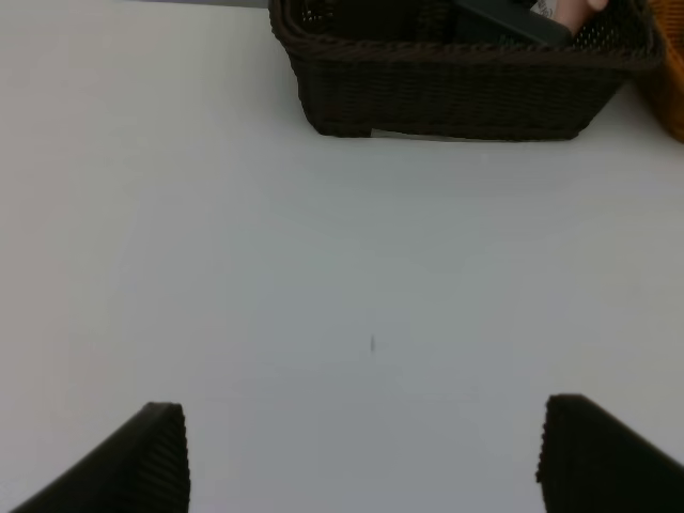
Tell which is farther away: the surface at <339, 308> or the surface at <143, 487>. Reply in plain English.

Of the surface at <339, 308> and the surface at <143, 487>, the one sitting further away is the surface at <339, 308>.

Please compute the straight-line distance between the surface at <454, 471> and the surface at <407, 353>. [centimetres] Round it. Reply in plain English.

The straight-line distance between the surface at <454, 471> and the surface at <407, 353> is 8 centimeters.

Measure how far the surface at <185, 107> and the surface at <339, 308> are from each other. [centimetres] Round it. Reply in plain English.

The Euclidean distance from the surface at <185, 107> to the surface at <339, 308> measures 22 centimeters.

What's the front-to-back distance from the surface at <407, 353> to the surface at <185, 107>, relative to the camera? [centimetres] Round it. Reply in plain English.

Taking the surface at <407, 353> as the reference, the surface at <185, 107> is farther away by 11 centimeters.

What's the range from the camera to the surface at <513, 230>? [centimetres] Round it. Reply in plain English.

Relative to the camera, the surface at <513, 230> sits at a depth of 48 centimeters.

